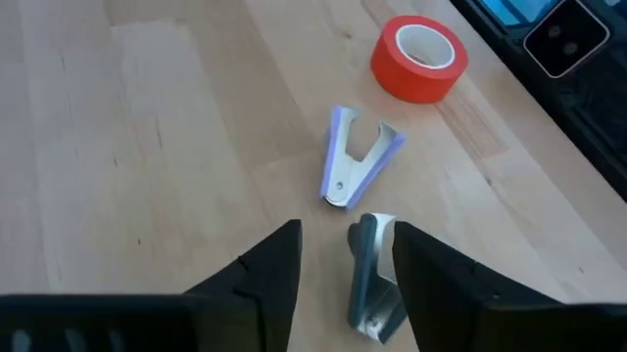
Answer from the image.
Query: Turn the image upside down: which of the purple stapler remover near x=350, y=160 or the dark stapler remover near x=372, y=279 would now appear lower?
Result: the purple stapler remover
Query: To close the horizontal gap between the red tape roll near x=419, y=60 and the gripper by moving only the gripper, should it be shifted right or left?
Result: right
Query: If the red tape roll near x=419, y=60 must end up exactly halfway across the photo, which way does it travel, right or left?
Result: left
